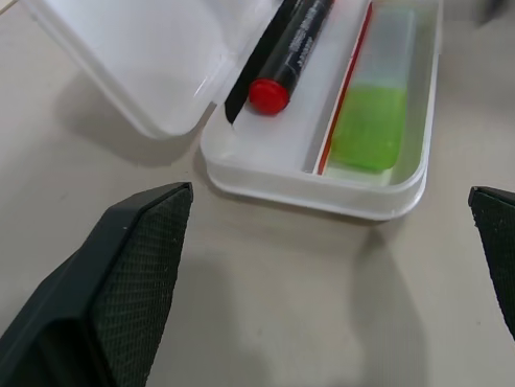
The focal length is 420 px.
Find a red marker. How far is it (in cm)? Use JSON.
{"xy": [298, 39], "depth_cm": 19.5}
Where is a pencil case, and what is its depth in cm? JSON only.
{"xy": [413, 88], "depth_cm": 18.1}
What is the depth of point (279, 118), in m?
0.184
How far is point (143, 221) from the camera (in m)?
0.072
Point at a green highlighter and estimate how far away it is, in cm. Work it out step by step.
Pixel: (375, 104)
Endpoints: (351, 79), (407, 91)
Size in the image = √((407 - 351)² + (91 - 79)²) = 57 px
Physical size ≈ 2.5 cm
Distance = focal length × physical size / size in the image = 420 × 2.5 / 57 = 18.4 cm
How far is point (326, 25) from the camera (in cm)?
23.0
